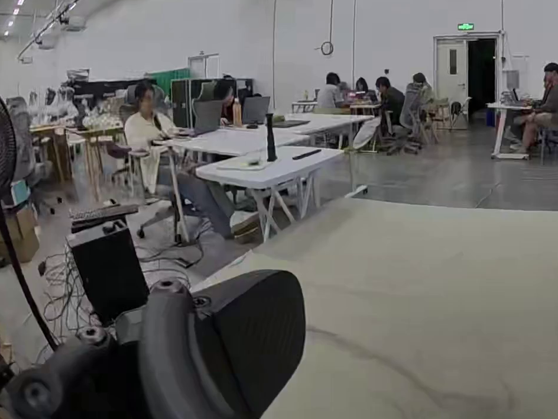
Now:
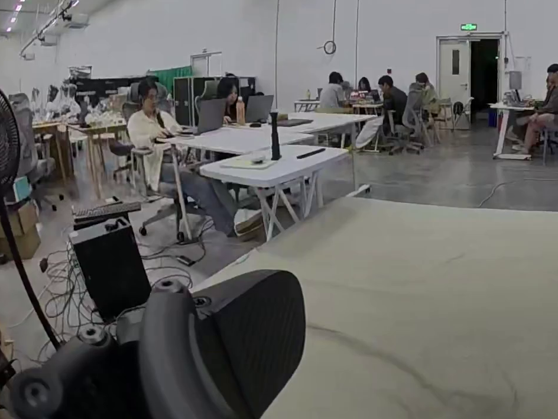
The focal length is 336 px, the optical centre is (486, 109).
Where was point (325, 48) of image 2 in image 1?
[323, 49]
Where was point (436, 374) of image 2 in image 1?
[432, 375]
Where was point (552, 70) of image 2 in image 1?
[549, 69]
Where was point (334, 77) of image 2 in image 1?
[331, 78]
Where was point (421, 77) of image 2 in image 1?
[418, 77]
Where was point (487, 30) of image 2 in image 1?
[485, 30]
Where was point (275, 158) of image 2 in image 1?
[271, 160]
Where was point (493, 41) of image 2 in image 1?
[491, 41]
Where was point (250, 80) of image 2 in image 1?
[248, 82]
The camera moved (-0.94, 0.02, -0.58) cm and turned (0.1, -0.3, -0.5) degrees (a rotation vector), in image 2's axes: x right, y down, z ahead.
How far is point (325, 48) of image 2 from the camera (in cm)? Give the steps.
In image 1: (323, 49)
Lens distortion: too large to triangulate
Depth: about 756.4 cm
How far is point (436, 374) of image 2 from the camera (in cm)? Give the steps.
In image 1: (432, 375)
Lens distortion: too large to triangulate
Depth: about 53.1 cm
